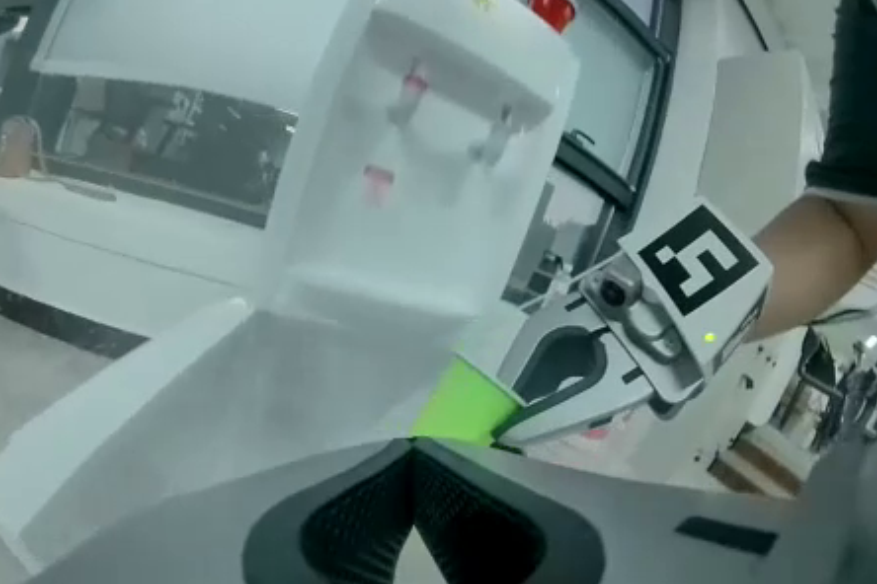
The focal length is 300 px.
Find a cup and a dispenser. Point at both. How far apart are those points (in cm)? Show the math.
Cup: at (467, 403), depth: about 18.9 cm
Dispenser: at (419, 133), depth: about 30.6 cm
Gap across the image: about 25.3 cm
Depth gap = 30.6 - 18.9 = 11.7 cm
Straight-line distance = sqrt(gap across the image^2 + depth gap^2) = sqrt(25.3^2 + 11.7^2) = 27.9 cm
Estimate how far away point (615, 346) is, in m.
0.173
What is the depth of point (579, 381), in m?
0.178
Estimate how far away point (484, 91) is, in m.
0.291
